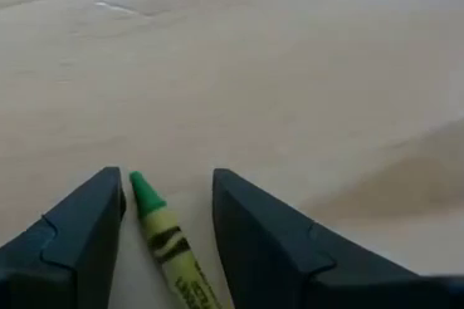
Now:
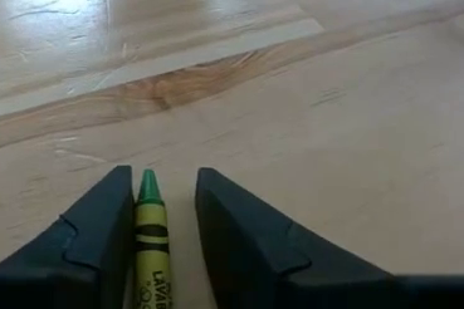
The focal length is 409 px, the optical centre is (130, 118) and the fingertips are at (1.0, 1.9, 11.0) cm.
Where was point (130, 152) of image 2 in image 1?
[161, 9]
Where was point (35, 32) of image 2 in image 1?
out of view
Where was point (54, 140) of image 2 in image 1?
out of view
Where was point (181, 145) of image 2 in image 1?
[209, 8]
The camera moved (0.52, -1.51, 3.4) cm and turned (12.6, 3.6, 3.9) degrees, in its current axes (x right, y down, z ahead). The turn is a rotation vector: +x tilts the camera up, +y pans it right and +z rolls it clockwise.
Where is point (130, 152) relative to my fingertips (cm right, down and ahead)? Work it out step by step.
In image 1: (161, 9)
Lens distortion: small
Corrected for the turn = (161, 9) rotated by (-12.6, -3.6, -3.9) degrees = (130, 101)
Disparity in y = 101 − 152 = -51 px
Pixels from centre = 101 − 118 = -17 px
Depth = (focal length × move down − pixels from centre × move ahead) / disparity = (409 × (-1.51) − (-17) × 3.4) / (-51) = (-617.59 − (-57.8)) / (-51) = -559.79 / (-51) = 11.0 cm
Right of the camera = (x − centre x) × depth / focal length = (130 − 130) × 11.0 / 409 = 0.0 cm
Down from the camera = (y − centre y) × depth / focal length = (152 − 118) × 11.0 / 409 = 0.9 cm
Offset = (right, down, depth) − fingertips = (0.0, 0.9, 11.0) − (1.0, 1.9, 11.0) = (-1.0, -1.0, 0.0) cm
Between the fingers? yes
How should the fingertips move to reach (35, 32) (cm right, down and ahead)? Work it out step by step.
In image 1: out of view, so can't triangulate
Depth by eye ≈ 13.3 cm
Right of the camera = (x − centre x) × depth / focal length = (35 − 130) × 13.3 / 409 = -3.1 cm
Down from the camera = (y − centre y) × depth / focal length = (32 − 118) × 13.3 / 409 = -2.8 cm
Offset = (right, down, depth) − fingertips = (-3.1, -2.8, 13.3) − (1.0, 1.9, 11.0) = (-4.1, -4.7, 2.3) cm
Between the fingers? no
